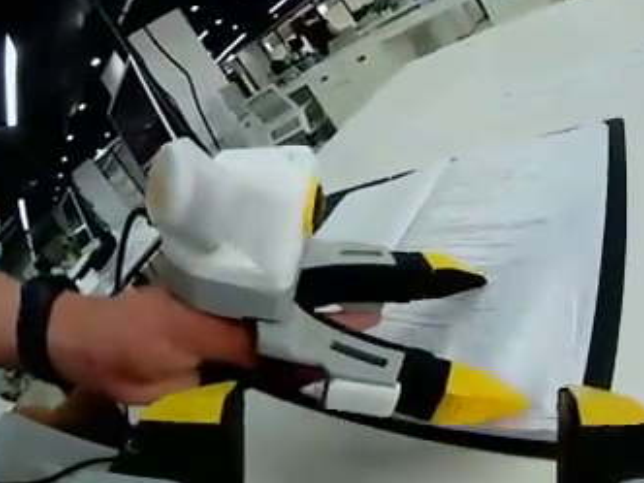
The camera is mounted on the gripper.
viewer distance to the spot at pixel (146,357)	19.2 cm
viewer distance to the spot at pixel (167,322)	19.1 cm
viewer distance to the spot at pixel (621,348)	16.8 cm
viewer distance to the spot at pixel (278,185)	16.8 cm
